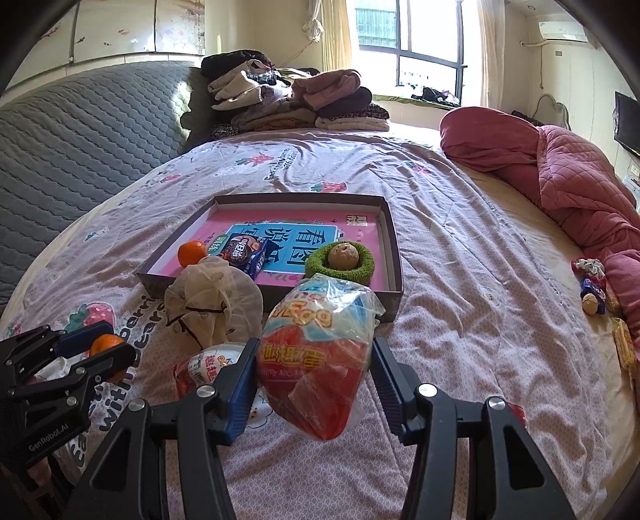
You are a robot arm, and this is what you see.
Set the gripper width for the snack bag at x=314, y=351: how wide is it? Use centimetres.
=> 4.4 centimetres
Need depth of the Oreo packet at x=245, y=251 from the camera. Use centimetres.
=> 26.6 centimetres
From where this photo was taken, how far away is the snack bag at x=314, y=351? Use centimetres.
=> 8.7 centimetres
